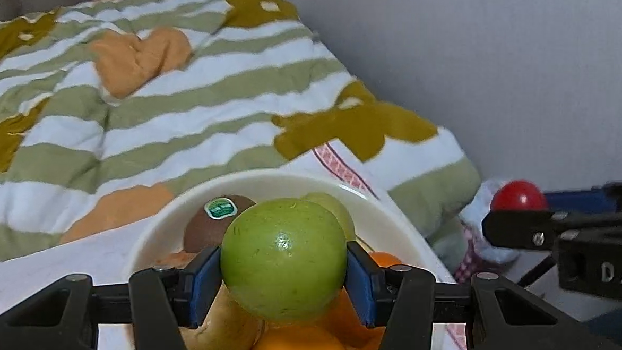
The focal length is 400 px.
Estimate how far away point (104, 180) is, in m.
0.56
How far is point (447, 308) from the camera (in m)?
0.10
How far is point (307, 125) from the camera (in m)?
0.56
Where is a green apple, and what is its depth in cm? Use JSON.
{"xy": [284, 256], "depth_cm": 12.9}
